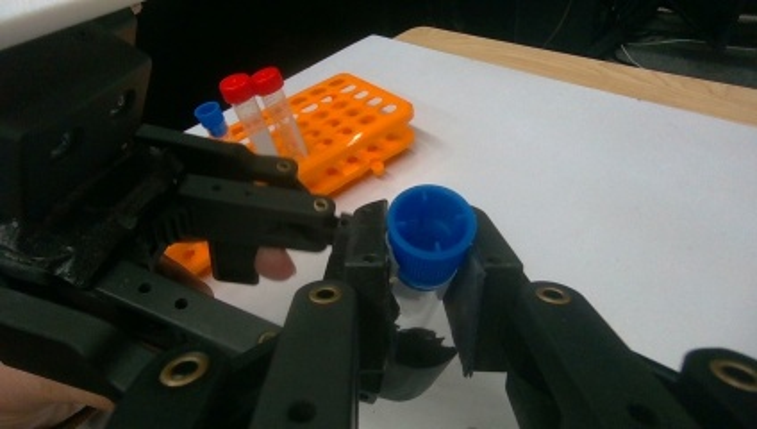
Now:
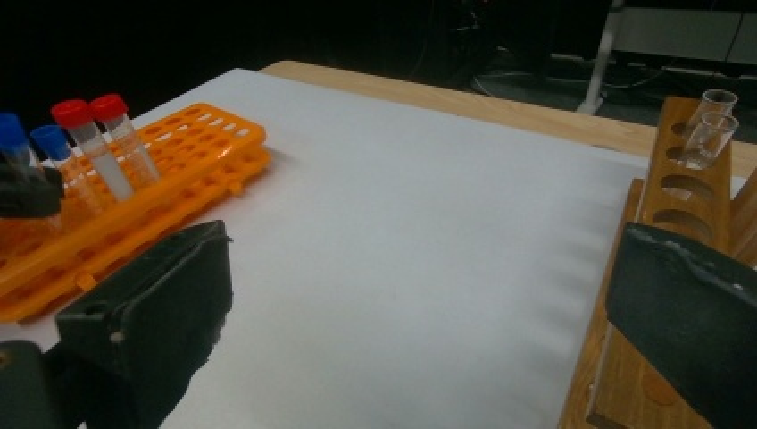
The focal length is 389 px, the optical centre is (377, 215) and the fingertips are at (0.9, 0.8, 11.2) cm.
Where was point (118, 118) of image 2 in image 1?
[277, 91]
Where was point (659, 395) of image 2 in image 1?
out of view
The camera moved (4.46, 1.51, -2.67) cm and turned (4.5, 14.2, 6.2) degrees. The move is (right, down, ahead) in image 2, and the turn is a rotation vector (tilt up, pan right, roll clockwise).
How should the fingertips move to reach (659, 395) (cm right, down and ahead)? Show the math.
In image 1: out of view, so can't triangulate
Depth by eye ~ 12.4 cm
Right of the camera = (x - centre x) * depth / focal length = (659 - 377) * 12.4 / 389 = 9.0 cm
Down from the camera = (y - centre y) * depth / focal length = (395 - 215) * 12.4 / 389 = 5.7 cm
From the fingertips = (right, down, depth) - fingertips = (9.0, 5.7, 12.4) - (0.9, 0.8, 11.2) = (8.1, 4.9, 1.2) cm
Between the fingers? no
